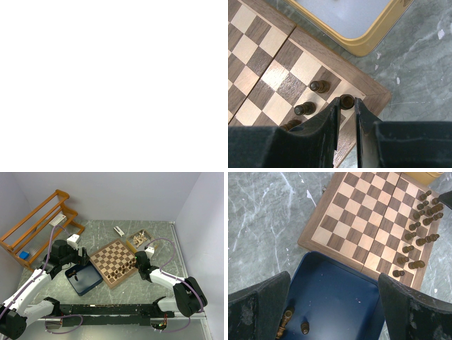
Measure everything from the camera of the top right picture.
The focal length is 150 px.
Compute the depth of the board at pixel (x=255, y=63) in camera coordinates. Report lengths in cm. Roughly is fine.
about 21 centimetres
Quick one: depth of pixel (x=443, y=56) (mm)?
about 169 millimetres
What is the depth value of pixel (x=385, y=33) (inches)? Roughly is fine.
about 7 inches
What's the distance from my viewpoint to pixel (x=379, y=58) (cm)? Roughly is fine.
about 19 centimetres
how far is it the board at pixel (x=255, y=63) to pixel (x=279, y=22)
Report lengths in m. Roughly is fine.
about 0.06 metres
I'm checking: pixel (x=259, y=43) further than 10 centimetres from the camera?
yes
